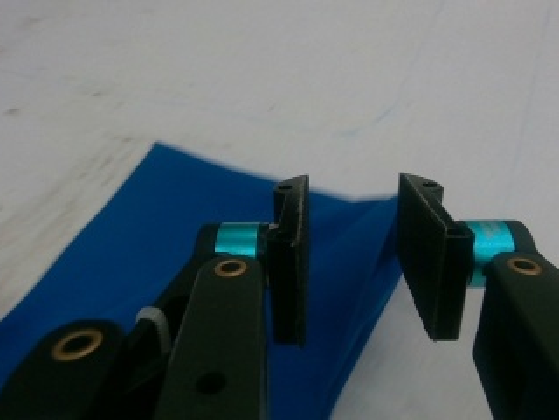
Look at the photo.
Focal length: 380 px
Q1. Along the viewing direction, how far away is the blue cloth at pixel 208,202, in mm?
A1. 207

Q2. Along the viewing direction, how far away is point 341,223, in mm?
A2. 181

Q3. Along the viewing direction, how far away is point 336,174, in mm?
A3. 203

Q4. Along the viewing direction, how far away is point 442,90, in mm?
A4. 219

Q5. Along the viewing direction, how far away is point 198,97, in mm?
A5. 276

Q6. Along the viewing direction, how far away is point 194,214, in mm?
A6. 205

